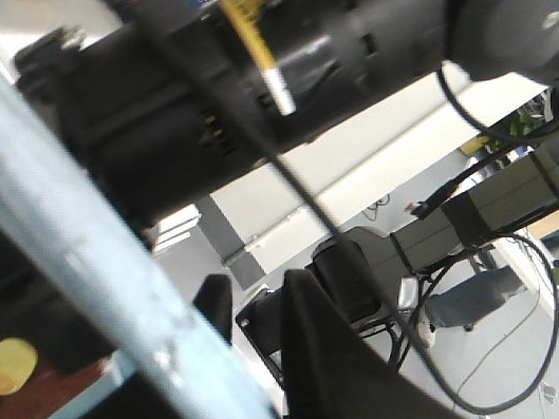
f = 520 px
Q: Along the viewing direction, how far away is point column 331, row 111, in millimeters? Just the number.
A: 182
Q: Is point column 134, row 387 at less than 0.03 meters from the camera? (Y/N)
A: N
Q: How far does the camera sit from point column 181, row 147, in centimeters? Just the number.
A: 16.4
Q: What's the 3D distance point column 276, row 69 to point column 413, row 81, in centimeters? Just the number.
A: 6.0
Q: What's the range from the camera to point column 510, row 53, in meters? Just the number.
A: 0.196
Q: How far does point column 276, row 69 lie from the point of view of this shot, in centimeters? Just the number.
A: 16.3
